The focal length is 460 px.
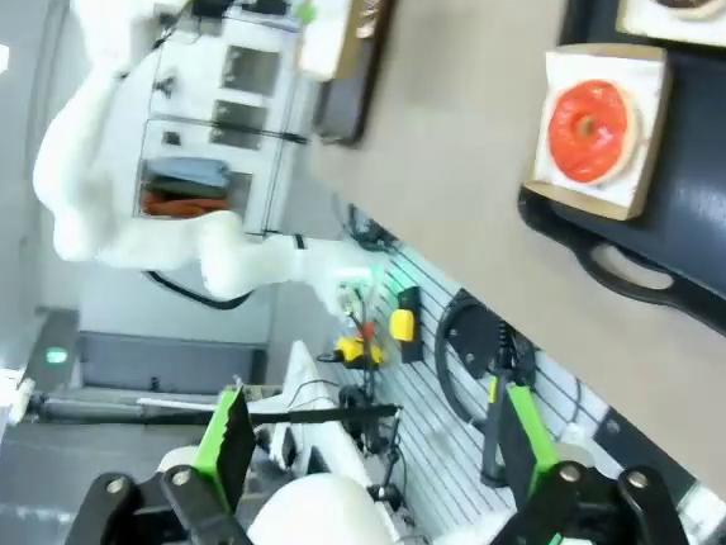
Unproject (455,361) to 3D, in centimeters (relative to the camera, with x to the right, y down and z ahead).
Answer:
(15.9, 15.4, 77.3)

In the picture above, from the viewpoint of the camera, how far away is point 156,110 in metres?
3.600

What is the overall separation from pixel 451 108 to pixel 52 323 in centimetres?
472.0

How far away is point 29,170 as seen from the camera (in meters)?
3.131

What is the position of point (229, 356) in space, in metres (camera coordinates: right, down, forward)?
(-1.369, 0.866, 4.551)

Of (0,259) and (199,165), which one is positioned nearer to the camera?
(0,259)

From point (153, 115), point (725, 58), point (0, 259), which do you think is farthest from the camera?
point (153, 115)

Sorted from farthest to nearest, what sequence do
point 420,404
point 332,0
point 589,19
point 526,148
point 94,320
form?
point 94,320
point 420,404
point 332,0
point 526,148
point 589,19

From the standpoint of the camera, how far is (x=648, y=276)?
1.028 feet

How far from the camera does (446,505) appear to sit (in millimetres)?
741

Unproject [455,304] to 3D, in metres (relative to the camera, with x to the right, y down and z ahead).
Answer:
(0.155, 0.054, 0.759)

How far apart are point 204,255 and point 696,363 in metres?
0.892

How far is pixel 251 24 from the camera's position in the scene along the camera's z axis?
11.673 feet

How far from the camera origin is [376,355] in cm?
101.2

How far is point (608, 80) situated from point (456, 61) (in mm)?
303

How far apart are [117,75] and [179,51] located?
3510 mm

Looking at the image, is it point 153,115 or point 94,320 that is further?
point 94,320

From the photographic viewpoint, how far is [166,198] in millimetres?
3917

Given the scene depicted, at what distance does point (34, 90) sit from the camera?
2863 mm

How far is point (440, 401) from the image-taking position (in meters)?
0.798

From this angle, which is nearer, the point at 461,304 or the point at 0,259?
the point at 461,304

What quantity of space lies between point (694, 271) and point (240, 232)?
34.29 inches

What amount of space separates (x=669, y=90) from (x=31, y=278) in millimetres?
4627
